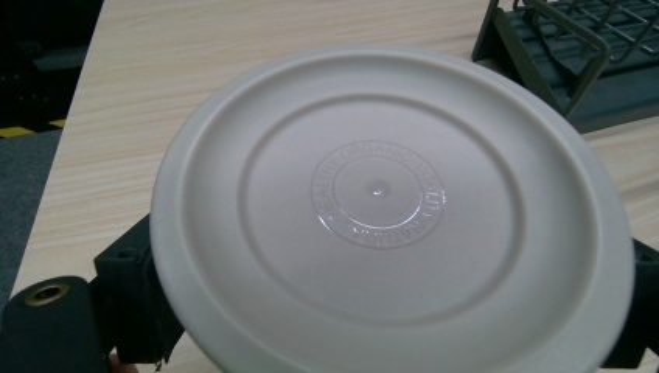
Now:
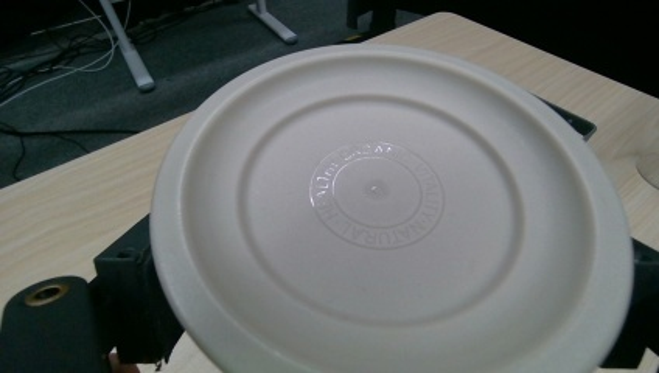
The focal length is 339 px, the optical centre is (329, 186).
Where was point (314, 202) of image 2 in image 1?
moved
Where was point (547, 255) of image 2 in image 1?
moved
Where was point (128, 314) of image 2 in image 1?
on the gripper
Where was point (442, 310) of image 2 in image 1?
moved
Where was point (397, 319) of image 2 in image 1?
moved
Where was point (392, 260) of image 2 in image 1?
moved
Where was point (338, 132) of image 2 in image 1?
moved
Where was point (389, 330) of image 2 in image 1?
moved
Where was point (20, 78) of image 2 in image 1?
out of view
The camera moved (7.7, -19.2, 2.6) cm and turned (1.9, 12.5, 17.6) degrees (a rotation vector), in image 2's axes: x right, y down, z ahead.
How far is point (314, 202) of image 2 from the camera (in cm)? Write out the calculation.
In image 1: it moved, so can't triangulate
Estimated depth ≈ 7.8 cm
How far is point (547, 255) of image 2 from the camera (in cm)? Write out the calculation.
In image 1: it moved, so can't triangulate
Estimated depth ≈ 6.8 cm
